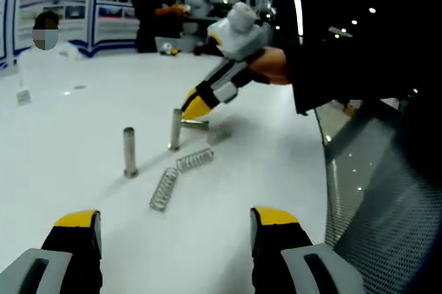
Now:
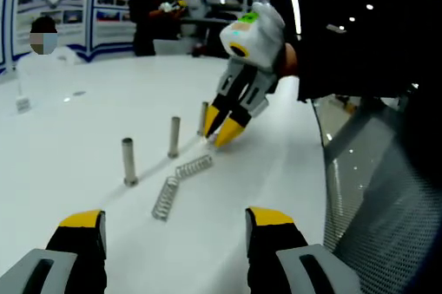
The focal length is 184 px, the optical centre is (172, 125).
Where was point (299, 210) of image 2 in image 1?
[301, 206]
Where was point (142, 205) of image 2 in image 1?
[141, 197]
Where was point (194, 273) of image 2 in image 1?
[194, 267]
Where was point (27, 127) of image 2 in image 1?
[26, 119]
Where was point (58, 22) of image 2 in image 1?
[60, 17]
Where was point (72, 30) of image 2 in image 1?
[74, 26]
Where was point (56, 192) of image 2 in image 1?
[53, 183]
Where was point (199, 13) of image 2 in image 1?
[201, 12]
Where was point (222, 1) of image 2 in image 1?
[225, 0]
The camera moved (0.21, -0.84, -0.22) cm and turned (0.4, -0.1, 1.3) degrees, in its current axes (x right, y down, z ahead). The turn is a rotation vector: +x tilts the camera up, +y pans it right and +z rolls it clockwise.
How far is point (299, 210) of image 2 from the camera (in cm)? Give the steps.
Match in image 1: (301, 206)
Lens distortion: too large to triangulate
Depth ≈ 16.6 cm
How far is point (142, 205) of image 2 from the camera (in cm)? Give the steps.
Match in image 1: (141, 197)
Lens distortion: too large to triangulate
Depth ≈ 17.6 cm
